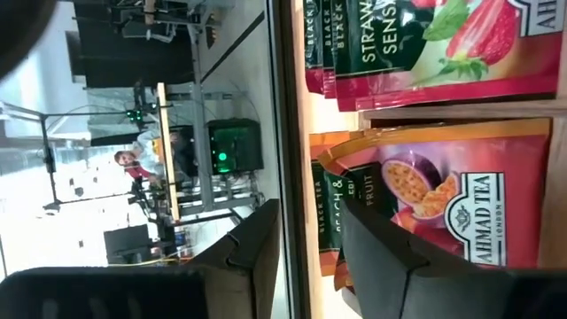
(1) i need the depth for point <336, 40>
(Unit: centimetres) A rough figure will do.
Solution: 10 cm.
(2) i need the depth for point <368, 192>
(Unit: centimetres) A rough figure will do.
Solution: 11 cm.
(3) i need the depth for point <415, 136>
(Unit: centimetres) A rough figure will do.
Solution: 10 cm.
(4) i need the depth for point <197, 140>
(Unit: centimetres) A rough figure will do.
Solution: 240 cm.
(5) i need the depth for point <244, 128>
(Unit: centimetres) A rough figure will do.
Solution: 242 cm.
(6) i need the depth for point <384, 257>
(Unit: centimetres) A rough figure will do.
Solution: 7 cm.
